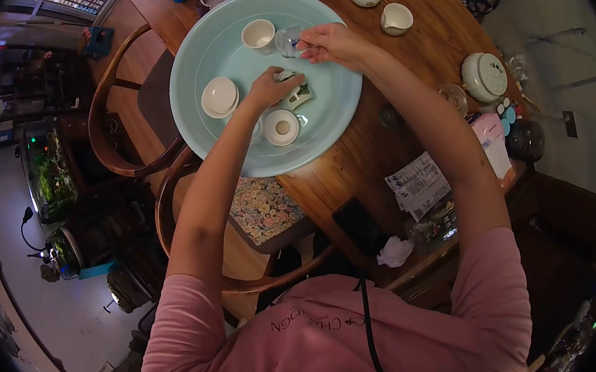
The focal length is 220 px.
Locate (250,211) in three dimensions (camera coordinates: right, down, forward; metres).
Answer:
(-0.196, 0.107, 0.911)

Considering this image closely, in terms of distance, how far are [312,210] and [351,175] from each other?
0.13m

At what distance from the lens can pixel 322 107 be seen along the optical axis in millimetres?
477

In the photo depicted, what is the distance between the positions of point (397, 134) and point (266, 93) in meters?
0.32

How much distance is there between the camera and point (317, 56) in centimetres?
34.6

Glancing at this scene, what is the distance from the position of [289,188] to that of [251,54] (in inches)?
14.16

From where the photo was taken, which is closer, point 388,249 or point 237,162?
point 237,162

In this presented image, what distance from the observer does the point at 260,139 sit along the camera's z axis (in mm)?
481

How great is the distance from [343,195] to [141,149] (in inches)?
61.80

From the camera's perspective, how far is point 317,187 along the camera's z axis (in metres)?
0.55

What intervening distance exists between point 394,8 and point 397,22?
0.04m

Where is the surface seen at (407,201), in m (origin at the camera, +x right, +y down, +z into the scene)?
(0.245, 0.038, 0.454)

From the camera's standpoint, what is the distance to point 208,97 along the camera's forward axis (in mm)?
453

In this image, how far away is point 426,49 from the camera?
1.392ft

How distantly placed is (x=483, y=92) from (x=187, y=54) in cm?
71.5

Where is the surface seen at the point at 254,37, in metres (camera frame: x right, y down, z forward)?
(-0.110, -0.371, 0.458)

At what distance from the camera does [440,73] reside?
1.433 feet

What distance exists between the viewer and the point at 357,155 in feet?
1.70

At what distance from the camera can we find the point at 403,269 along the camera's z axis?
54.3 cm
